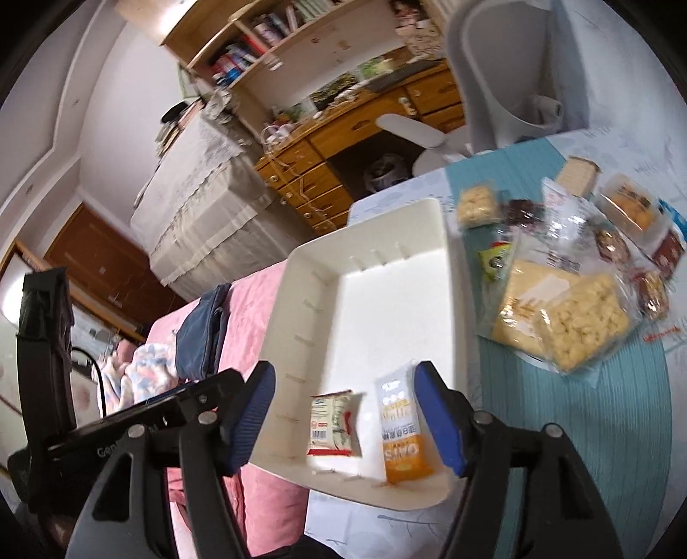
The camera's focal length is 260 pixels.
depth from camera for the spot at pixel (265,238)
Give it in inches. 57.3
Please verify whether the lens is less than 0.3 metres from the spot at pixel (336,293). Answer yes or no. no
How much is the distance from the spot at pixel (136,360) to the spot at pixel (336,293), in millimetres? 1129
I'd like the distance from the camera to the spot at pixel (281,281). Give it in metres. 0.379
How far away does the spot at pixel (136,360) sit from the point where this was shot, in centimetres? 92.2
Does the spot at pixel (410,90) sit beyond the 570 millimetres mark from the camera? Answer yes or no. yes
